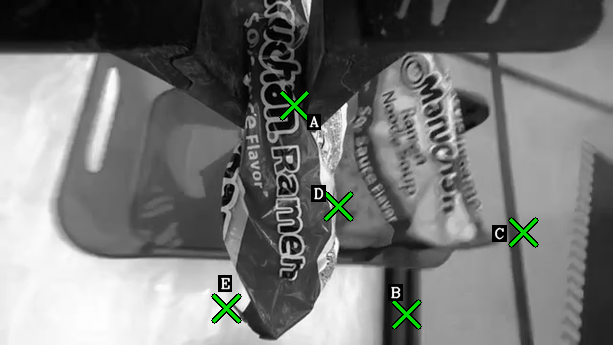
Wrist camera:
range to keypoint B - 23.8 cm
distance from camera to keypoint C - 127.1 cm
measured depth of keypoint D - 20.2 cm
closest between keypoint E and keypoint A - Keypoint A
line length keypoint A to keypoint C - 152.2 cm
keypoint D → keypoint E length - 9.9 cm
